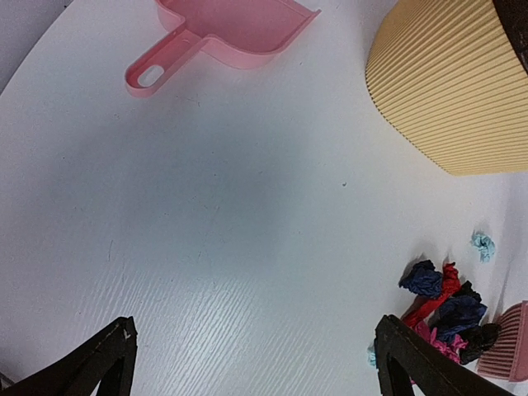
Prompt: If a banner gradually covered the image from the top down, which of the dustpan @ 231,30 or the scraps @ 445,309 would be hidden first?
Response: The dustpan

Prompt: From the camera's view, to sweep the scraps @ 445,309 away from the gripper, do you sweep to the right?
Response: Yes

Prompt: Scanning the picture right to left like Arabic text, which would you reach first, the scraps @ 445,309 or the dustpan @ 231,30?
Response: The scraps

